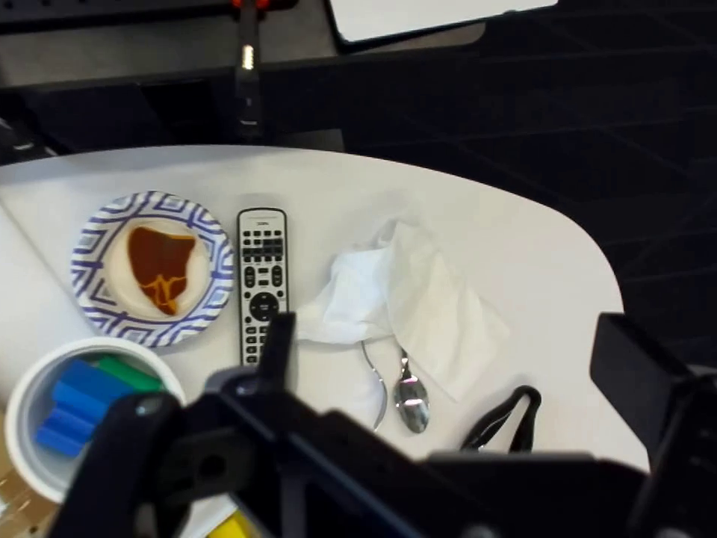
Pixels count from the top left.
Find which of pixel (x=548, y=257) and pixel (x=335, y=418) lies farther from the camera. Return JSON.
Answer:
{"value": "pixel (x=548, y=257)"}
Measure the straight-line distance from pixel (x=548, y=257) to pixel (x=45, y=304). Answer in inches. Return JSON.
Answer:
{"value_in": 21.4}
In this photo, does pixel (x=45, y=304) lie less than 36 inches from the point the shot was taken from? Return JSON.
Answer:
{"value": true}
Relative to the camera, is pixel (x=470, y=82) farther off than pixel (x=154, y=282)? Return JSON.
Answer:
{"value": true}
Work out how far pixel (x=402, y=352) is from the camera's viewpoint. Answer in inches. Return JSON.
Answer:
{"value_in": 24.0}
What is the depth value of pixel (x=294, y=86), in inches? Return JSON.
Answer:
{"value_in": 53.9}
